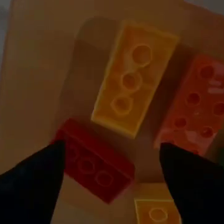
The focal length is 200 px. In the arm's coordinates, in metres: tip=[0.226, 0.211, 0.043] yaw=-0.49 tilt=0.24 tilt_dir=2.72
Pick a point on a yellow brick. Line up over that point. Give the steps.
Yellow brick: pixel (134, 77)
Where the gripper would land: (121, 128)
Gap right in the image ≈ 0.006 m
Gap up in the image ≈ 0.033 m
Image right, in the arm's axes = (cos(yaw), sin(yaw)) = (cos(-0.49), sin(-0.49)) = (0.882, -0.471)
Image up, in the arm's axes = (-sin(yaw), cos(yaw)) = (0.471, 0.882)
Move = gap right × image right + gap up × image up = 0.006 × (0.882, -0.471) + 0.033 × (0.471, 0.882) = (0.021, 0.026) m
New position = tip + move = (0.226, 0.211) + (0.021, 0.026) = (0.247, 0.237) m
Distance to move = √(0.021² + 0.026²) = 0.033 m
Lined up before moving (within 0.02 m)? 0.033 ≥ 0.02, so no
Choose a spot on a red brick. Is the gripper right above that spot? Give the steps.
Red brick: pixel (94, 164)
Where the gripper would land: (121, 128)
Gap right in the image ≈ -0.018 m
Gap up in the image ≈ -0.029 m
Image right, in the arm's axes = (cos(yaw), sin(yaw)) = (cos(-0.49), sin(-0.49)) = (0.882, -0.471)
Image up, in the arm's axes = (-sin(yaw), cos(yaw)) = (0.471, 0.882)
Move = gap right × image right + gap up × image up = -0.018 × (0.882, -0.471) + (-0.029) × (0.471, 0.882) = (-0.030, -0.017) m
New position = tip + move = (0.226, 0.211) + (-0.030, -0.017) = (0.196, 0.194) m
Distance to move = √((-0.030)² + (-0.017)²) = 0.034 m
Lined up (within 0.02 m)? 0.034 ≥ 0.02, so no
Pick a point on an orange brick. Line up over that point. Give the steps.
Orange brick: pixel (203, 106)
Where the gripper would land: (121, 128)
Gap right in the image ≈ 0.047 m
Gap up in the image ≈ 0.018 m
Image right, in the arm's axes = (cos(yaw), sin(yaw)) = (cos(-0.49), sin(-0.49)) = (0.882, -0.471)
Image up, in the arm's axes = (-sin(yaw), cos(yaw)) = (0.471, 0.882)
Move = gap right × image right + gap up × image up = 0.047 × (0.882, -0.471) + 0.018 × (0.471, 0.882) = (0.050, -0.006) m
New position = tip + move = (0.226, 0.211) + (0.050, -0.006) = (0.276, 0.205) m
Distance to move = √(0.050² + (-0.006)²) = 0.050 m
Lined up before moving (within 0.02 m)? 0.050 ≥ 0.02, so no
